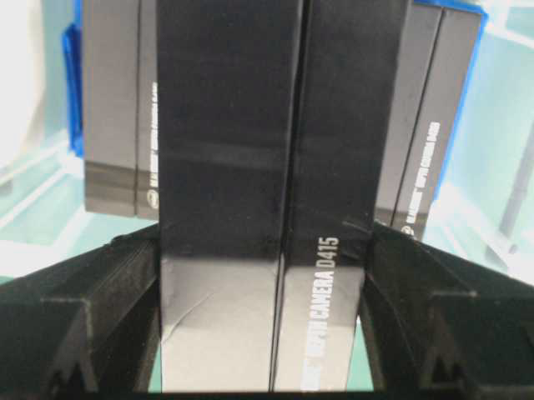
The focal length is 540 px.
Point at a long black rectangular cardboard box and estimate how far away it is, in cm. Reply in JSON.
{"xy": [229, 53], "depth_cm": 10.9}
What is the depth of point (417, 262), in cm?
10.7
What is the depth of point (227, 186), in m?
0.12
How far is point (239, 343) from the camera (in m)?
0.14
